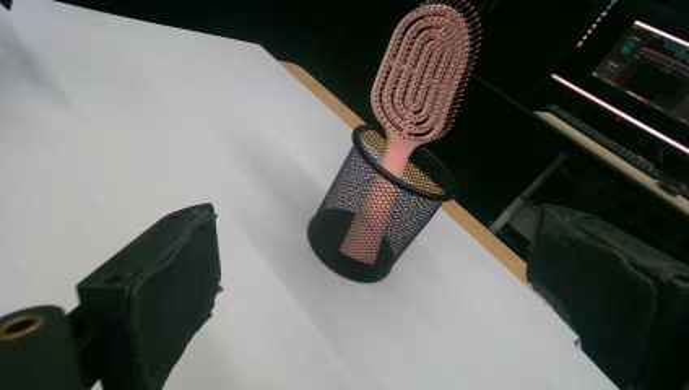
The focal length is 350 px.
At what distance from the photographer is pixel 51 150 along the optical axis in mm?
249

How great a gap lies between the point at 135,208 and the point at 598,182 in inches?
66.47

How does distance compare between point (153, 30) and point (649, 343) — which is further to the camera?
point (153, 30)

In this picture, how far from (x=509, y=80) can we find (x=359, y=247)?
5.161 ft

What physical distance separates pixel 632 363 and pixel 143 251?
3.65 inches

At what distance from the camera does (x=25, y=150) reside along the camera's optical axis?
0.785 feet

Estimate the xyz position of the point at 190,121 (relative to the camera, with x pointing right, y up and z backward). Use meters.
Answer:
(-0.154, 0.074, -0.355)

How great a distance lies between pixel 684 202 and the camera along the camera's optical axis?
41.29 inches

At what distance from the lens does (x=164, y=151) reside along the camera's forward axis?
302 mm

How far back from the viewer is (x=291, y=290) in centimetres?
25.2

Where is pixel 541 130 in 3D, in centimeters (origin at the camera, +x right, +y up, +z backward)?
(56.2, 18.2, -99.8)

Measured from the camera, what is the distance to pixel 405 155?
286 mm

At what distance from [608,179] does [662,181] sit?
0.370 metres

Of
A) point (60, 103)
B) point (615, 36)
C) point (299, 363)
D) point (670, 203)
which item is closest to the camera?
point (299, 363)

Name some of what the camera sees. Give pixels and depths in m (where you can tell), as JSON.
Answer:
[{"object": "pink hairbrush", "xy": [423, 73], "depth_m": 0.301}, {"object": "lit monitor", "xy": [649, 62], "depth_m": 1.247}, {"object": "black mesh cup", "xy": [377, 220]}]

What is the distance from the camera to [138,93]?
1.152 feet

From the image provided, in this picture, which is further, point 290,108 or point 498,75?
point 498,75

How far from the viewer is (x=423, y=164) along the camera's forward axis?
0.981ft
